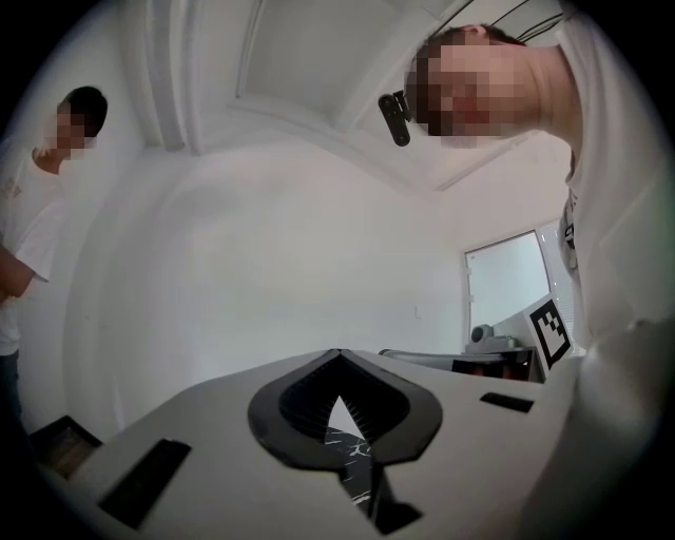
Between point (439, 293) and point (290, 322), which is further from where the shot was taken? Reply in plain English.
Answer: Point (439, 293) is deeper.
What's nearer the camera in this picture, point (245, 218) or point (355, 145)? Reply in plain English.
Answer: Point (245, 218) is the nearer one.
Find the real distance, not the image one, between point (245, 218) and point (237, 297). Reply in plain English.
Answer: About 0.4 m, straight-line.
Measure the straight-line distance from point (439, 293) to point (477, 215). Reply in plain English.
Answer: roughly 1.2 m
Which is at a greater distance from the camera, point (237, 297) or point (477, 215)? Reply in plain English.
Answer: My answer is point (477, 215).
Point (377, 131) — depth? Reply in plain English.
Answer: It's 1.5 m away.
